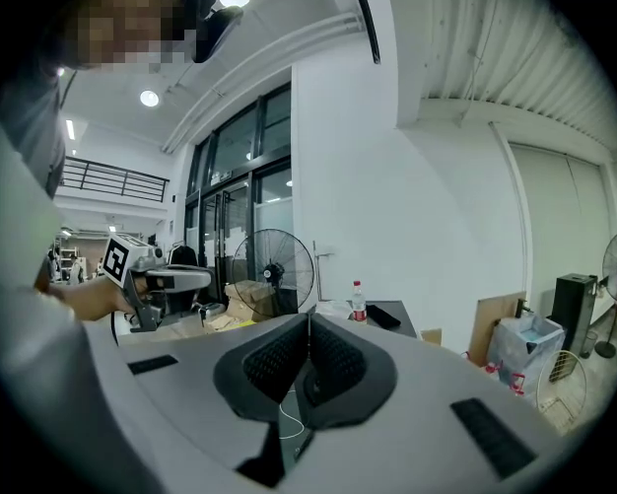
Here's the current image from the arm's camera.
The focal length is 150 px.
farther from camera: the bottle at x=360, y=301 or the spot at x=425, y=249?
The spot at x=425, y=249 is deeper.
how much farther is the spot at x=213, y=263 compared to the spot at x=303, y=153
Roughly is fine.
Estimated 1.2 m.
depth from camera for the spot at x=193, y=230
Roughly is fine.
The camera is 3.1 m from the spot at x=193, y=230.
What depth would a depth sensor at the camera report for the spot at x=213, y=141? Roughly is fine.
The depth is 2.9 m.
